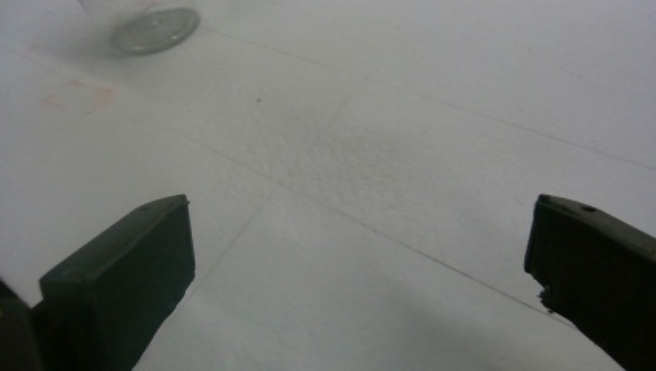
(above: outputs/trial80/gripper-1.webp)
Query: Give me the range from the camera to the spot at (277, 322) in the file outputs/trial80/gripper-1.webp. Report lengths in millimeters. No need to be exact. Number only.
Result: 139
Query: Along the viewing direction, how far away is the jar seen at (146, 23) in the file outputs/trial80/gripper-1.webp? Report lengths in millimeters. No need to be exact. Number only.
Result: 279
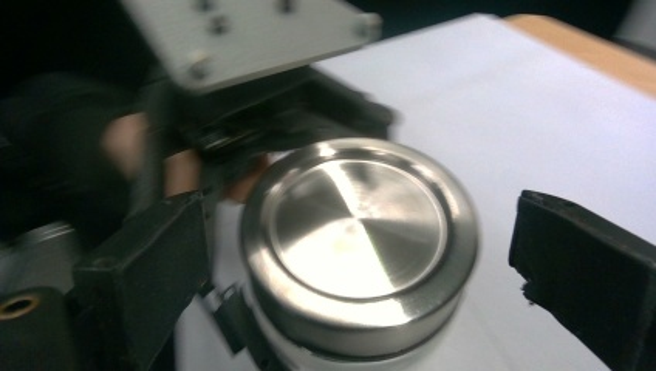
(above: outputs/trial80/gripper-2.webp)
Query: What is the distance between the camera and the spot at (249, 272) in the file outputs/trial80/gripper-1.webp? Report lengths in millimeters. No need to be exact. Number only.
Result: 151
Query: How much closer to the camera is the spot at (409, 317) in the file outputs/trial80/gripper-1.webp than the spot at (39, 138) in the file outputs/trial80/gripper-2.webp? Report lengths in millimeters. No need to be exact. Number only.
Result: 85
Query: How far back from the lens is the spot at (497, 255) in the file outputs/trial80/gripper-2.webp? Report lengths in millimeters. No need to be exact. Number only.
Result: 253
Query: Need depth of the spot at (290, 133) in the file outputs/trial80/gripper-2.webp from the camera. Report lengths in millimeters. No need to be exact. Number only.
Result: 143
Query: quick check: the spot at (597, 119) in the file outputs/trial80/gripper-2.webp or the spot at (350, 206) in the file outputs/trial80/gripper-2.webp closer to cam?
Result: spot at (350, 206) in the file outputs/trial80/gripper-2.webp
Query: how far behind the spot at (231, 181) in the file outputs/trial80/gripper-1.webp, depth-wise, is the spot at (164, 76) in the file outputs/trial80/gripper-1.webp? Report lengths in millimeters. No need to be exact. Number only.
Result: 56
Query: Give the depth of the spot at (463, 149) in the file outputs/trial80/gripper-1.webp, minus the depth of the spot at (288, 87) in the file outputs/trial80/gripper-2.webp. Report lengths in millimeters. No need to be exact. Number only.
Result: 52
